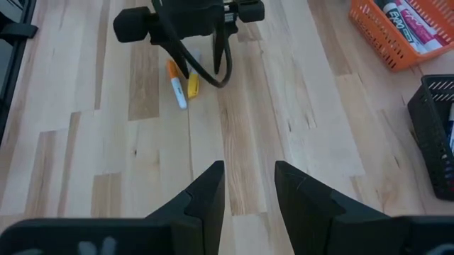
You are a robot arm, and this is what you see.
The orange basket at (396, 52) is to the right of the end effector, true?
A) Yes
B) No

A

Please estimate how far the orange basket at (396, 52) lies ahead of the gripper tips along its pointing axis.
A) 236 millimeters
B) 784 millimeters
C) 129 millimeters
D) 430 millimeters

A

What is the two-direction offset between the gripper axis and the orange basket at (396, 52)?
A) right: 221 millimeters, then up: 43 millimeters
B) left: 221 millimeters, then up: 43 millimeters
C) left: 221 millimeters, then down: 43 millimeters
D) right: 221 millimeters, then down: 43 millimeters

A

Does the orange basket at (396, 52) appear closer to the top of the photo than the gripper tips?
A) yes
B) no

A

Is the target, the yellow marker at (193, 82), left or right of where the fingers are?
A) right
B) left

B

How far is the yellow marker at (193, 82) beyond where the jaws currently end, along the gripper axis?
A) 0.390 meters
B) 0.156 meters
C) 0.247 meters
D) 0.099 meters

C

